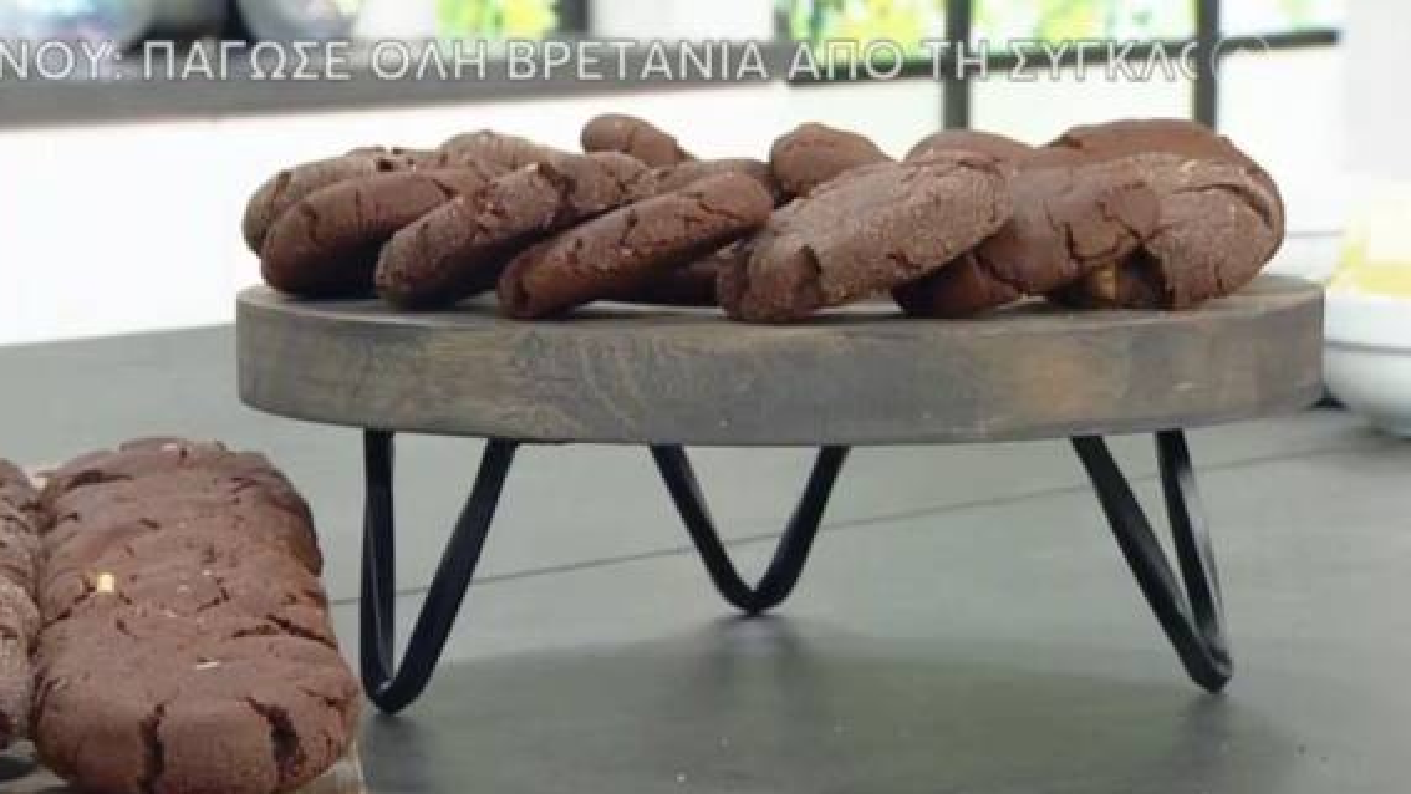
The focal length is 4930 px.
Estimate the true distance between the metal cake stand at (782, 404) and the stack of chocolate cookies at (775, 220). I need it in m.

around 0.06 m

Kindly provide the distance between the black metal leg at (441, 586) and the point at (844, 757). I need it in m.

around 0.13 m

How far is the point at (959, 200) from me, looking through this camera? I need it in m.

around 1.34 m

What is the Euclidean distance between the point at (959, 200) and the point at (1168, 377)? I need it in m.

around 0.08 m

